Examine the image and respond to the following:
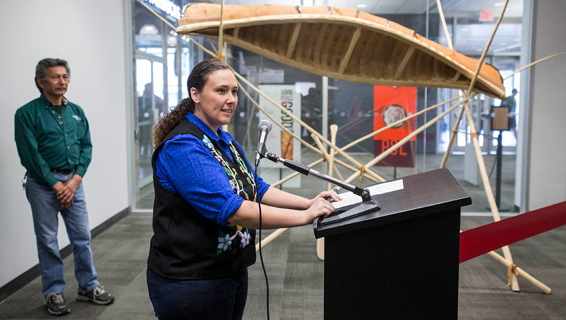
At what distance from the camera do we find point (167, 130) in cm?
130

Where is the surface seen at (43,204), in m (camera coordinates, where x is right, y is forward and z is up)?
(-1.32, 2.42, -0.25)

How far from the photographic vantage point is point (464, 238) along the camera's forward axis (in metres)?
2.01

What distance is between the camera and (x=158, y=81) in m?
4.57

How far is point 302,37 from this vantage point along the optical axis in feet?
9.22

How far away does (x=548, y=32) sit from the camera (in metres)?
4.18

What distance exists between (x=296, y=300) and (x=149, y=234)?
1897 mm

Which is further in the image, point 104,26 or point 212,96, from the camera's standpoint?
point 104,26

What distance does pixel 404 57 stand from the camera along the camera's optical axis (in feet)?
9.50

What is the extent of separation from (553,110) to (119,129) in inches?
167

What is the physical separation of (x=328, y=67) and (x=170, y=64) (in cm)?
215

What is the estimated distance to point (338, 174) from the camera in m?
3.54

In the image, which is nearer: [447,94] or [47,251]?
[47,251]

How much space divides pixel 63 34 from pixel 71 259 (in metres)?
1.70

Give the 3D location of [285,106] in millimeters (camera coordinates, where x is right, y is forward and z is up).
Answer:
(22, 4582, 559)

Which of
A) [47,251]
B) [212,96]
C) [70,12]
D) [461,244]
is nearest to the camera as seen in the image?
[212,96]

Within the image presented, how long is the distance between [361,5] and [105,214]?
10.5 ft

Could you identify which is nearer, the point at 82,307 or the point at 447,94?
the point at 82,307

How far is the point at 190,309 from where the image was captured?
1.21 meters

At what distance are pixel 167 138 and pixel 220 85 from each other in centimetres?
21

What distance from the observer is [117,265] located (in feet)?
10.6

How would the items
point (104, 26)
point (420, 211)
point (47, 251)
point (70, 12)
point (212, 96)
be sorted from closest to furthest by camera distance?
point (420, 211)
point (212, 96)
point (47, 251)
point (70, 12)
point (104, 26)

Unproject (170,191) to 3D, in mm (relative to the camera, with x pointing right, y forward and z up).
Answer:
(-300, 1172, -84)
